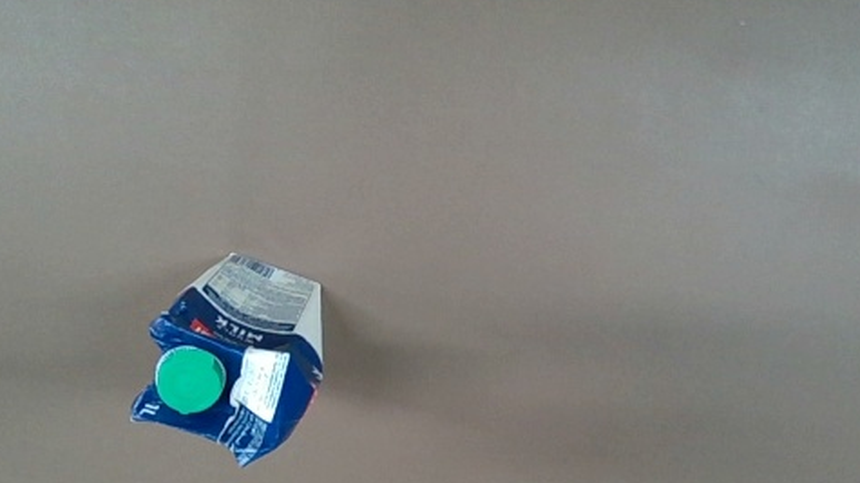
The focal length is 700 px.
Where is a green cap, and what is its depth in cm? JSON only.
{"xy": [191, 375], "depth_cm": 34.1}
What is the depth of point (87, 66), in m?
0.482
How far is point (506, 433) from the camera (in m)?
0.566
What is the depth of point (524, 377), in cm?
55.6
